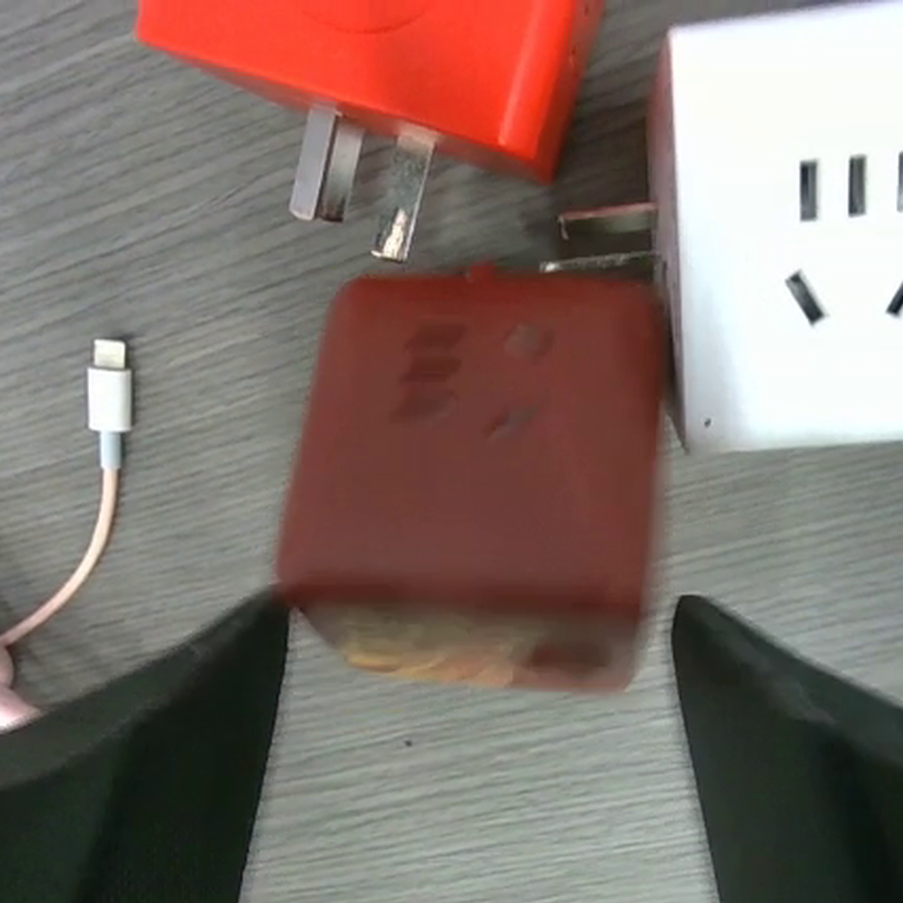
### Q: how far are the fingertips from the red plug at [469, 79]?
Roughly 3.4 in.

